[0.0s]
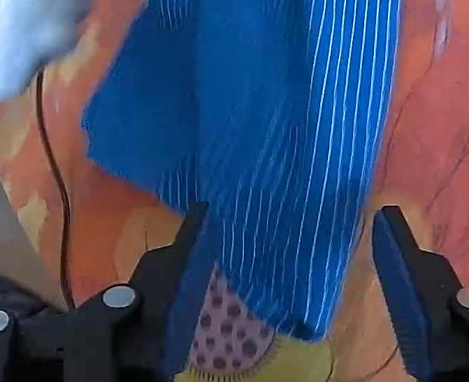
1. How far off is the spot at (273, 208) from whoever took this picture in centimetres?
15.9
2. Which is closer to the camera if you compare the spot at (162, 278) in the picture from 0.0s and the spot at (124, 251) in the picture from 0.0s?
spot at (162, 278) in the picture from 0.0s
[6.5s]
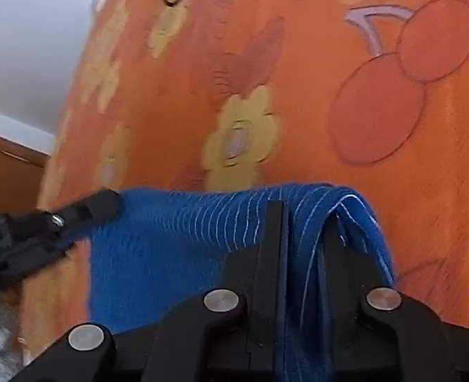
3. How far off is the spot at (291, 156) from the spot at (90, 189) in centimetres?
30.1
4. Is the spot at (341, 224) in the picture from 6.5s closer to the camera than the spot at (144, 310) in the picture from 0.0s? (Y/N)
N.
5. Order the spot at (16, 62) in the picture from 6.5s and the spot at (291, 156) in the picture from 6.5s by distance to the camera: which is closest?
spot at (291, 156) in the picture from 6.5s
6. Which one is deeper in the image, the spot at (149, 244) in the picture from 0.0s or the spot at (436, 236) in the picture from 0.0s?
spot at (149, 244) in the picture from 0.0s
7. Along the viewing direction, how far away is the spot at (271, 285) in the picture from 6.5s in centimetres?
8.8
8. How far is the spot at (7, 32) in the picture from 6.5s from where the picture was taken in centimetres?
94.8
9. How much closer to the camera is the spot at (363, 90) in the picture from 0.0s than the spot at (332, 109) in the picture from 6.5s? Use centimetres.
2.9
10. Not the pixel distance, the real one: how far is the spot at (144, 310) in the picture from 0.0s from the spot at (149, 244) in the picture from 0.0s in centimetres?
13.7
